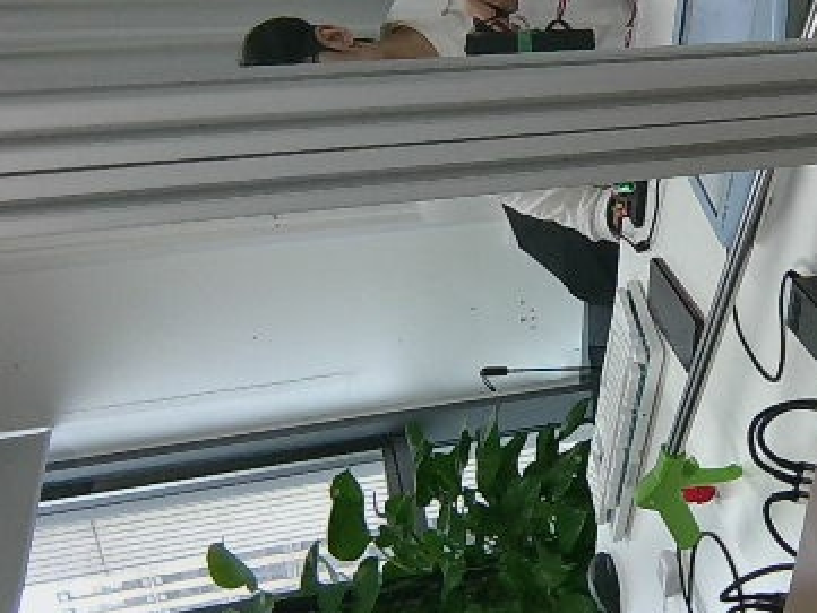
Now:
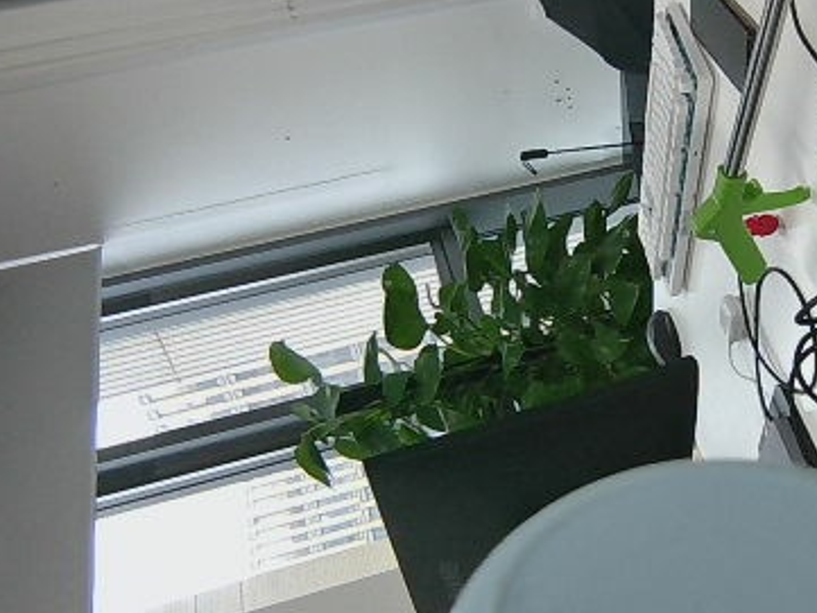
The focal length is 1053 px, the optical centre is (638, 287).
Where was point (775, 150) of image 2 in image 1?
[714, 429]
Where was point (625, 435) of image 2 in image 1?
out of view
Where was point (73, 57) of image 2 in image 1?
[58, 247]
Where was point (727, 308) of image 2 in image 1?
[664, 563]
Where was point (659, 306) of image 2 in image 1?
[602, 547]
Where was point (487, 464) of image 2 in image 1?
out of view
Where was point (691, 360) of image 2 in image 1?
out of view
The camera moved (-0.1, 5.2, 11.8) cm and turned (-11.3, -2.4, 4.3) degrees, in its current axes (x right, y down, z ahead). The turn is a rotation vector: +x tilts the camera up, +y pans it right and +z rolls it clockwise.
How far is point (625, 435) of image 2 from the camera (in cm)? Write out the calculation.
Match in image 1: out of view, so can't triangulate
Estimated depth ≈ 102.2 cm
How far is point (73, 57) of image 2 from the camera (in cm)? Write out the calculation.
Match in image 1: (58, 247)
Lens distortion: small
With the camera's turn undone = (58, 247) rotated by (11.3, 2.4, -4.3) degrees = (93, 81)
Shift in y = 81 - 57 = 24 px
Pixels from centre = 81 - 287 = -206 px
Depth = (focal length × move down - pixels from centre × move ahead) / shift = (1053 × 5.2 - (-206) × 11.8) / 24 = (5475.6 - (-2430.8)) / 24 = 7906.4 / 24 = 329.4 cm
